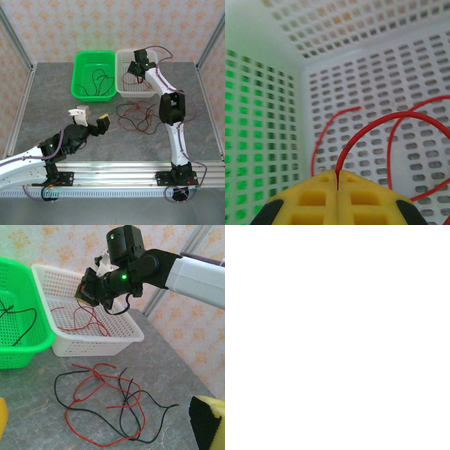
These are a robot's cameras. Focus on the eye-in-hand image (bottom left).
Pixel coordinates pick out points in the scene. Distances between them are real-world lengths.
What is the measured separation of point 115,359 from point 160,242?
1.626 ft

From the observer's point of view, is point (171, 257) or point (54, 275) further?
point (54, 275)

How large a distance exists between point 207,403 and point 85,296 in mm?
389

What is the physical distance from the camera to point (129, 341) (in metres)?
0.464

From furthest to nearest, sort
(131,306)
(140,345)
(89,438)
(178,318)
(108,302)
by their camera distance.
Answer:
(131,306), (178,318), (140,345), (108,302), (89,438)

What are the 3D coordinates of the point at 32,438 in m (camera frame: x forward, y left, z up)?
(0.296, 0.133, -0.170)

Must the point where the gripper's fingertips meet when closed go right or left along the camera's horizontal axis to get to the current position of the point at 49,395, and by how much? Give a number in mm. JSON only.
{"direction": "left", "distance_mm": 122}

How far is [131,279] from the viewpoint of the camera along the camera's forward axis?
357 mm

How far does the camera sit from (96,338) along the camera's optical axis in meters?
0.405

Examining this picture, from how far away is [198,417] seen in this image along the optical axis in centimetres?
9.0

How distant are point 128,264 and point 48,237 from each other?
335 mm

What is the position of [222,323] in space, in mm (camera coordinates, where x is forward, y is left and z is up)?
(702, -397, 50)

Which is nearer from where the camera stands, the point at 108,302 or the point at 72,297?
the point at 108,302

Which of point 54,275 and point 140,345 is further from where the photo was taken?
point 140,345

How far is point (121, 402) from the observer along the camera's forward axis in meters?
0.446

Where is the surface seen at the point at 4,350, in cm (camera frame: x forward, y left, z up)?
(28.1, 17.4, -2.2)

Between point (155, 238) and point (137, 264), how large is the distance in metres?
0.460

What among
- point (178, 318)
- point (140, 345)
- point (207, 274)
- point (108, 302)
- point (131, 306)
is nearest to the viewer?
point (207, 274)

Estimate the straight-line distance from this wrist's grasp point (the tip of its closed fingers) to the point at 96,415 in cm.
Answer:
32.1

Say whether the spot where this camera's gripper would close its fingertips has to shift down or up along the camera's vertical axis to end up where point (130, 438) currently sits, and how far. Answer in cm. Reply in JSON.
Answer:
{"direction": "down", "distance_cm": 16.4}

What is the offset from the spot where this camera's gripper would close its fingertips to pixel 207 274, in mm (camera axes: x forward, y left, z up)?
(191, -147, 129)

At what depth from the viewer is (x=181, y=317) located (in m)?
0.832

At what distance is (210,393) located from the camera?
2.154 feet

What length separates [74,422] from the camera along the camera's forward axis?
351 mm

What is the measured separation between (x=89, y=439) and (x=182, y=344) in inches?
24.05

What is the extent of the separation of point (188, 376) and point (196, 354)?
5.62 inches

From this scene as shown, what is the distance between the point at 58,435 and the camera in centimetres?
31.9
